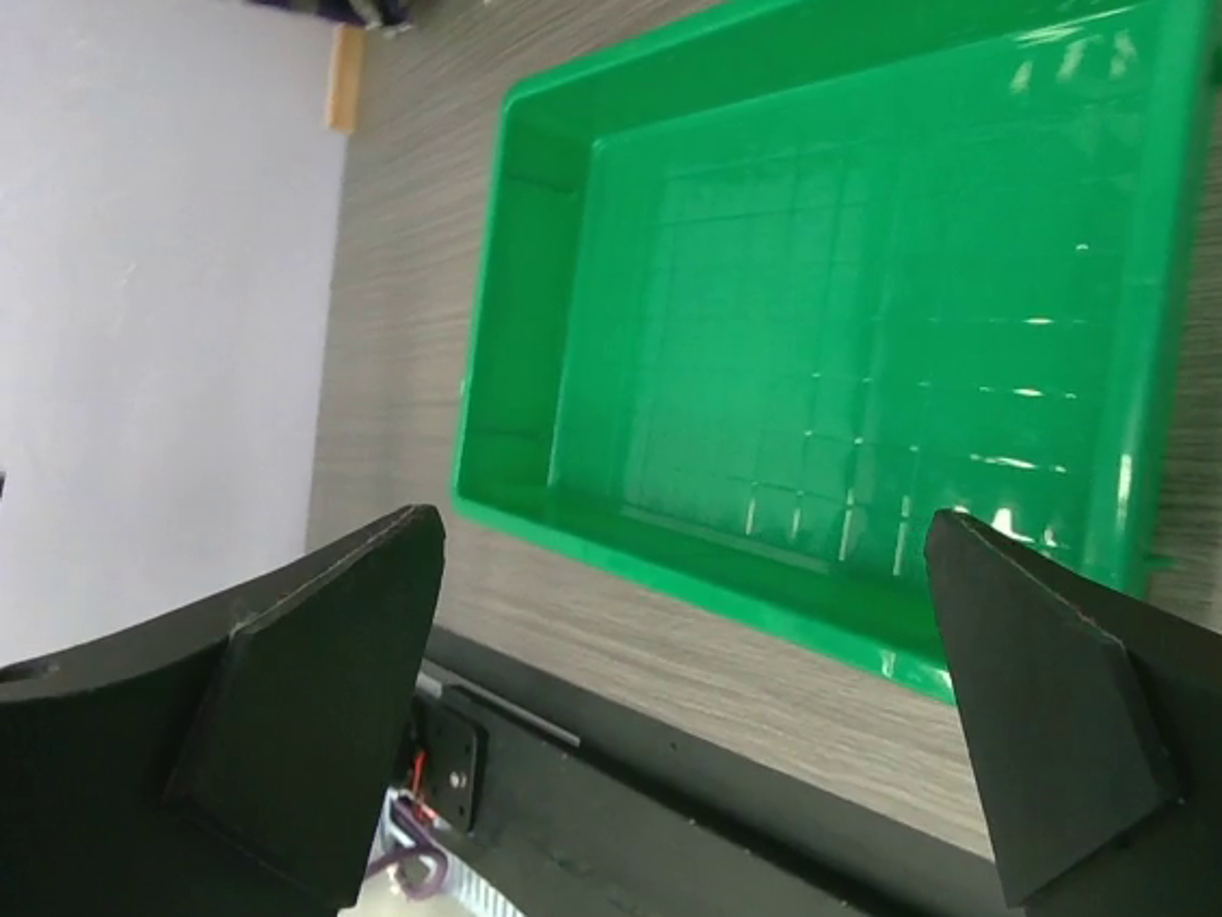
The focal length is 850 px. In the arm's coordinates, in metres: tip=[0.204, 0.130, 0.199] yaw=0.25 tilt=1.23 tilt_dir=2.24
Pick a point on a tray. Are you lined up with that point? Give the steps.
Tray: pixel (838, 243)
Going straight down, the gripper lands at: (1119, 548)
Error right in the picture ≈ -0.108 m
Error up in the picture ≈ 0.132 m
Picture right, in the arm's axes = (cos(yaw), sin(yaw)) = (cos(0.25), sin(0.25)) = (0.969, 0.247)
Picture up, in the arm's axes = (-sin(yaw), cos(yaw)) = (-0.247, 0.969)
Move = error right × picture right + error up × picture up = -0.108 × (0.969, 0.247) + 0.132 × (-0.247, 0.969) = (-0.137, 0.101) m
New position = tip + move = (0.204, 0.130) + (-0.137, 0.101) = (0.067, 0.231) m
Length of the move = √((-0.137)² + 0.101²) = 0.170 m
Lined up (within 0.02 m)? 0.170 ≥ 0.02, so no
